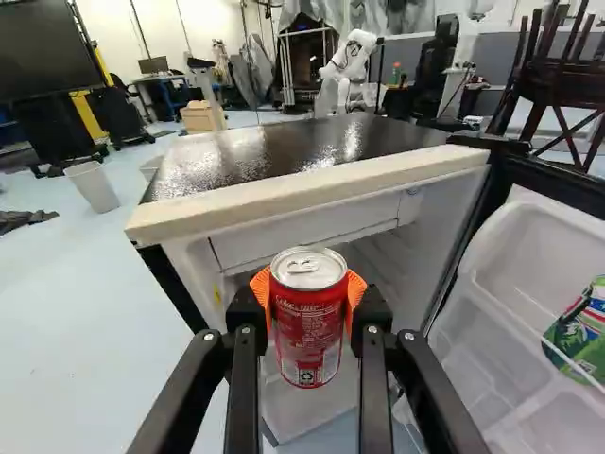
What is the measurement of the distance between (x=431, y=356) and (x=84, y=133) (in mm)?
4612

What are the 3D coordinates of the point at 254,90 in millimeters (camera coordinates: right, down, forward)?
(-1756, -4513, 6959)

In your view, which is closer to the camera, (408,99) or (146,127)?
(408,99)

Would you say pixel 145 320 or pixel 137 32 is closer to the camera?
pixel 145 320

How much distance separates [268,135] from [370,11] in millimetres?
3661

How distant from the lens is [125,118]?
11.980ft

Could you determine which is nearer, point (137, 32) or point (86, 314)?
point (86, 314)

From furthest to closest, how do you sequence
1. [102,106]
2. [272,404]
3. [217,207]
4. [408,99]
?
1. [102,106]
2. [408,99]
3. [272,404]
4. [217,207]

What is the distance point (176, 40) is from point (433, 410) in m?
8.218

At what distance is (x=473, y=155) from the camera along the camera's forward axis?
0.964 ft

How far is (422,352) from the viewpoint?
0.112 meters

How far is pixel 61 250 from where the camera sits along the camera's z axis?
157.1cm

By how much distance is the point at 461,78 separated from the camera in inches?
56.51

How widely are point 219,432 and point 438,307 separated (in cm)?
77.3

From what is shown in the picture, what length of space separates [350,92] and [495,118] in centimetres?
136.8

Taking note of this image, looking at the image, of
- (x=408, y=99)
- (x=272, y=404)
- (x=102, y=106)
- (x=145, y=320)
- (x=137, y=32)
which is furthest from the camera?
(x=137, y=32)

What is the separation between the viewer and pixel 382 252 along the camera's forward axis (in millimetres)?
620

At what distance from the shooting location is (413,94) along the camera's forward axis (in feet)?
7.807

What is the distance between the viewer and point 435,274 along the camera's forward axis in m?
0.456

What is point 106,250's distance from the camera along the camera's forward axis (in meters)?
1.550

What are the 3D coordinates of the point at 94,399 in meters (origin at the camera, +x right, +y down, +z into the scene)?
(-0.799, 0.601, 0.798)

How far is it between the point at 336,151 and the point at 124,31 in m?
7.308

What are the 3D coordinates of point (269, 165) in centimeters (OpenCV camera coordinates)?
(-5.7, -9.6, 30.7)
